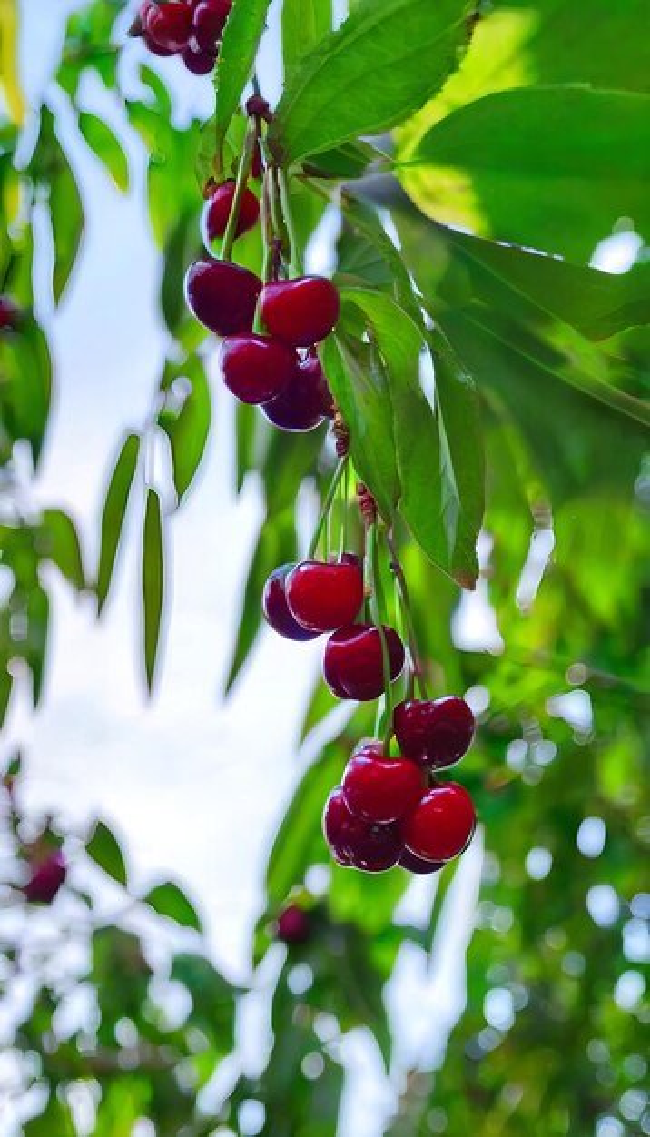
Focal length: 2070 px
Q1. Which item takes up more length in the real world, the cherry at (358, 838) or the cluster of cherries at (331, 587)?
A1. Probably the cluster of cherries.

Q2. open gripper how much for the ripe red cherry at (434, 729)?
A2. roughly 2 centimeters

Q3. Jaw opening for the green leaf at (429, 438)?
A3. I'd put it at 3 centimeters.

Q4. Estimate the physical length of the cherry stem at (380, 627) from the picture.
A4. Somewhere around 7 centimeters.

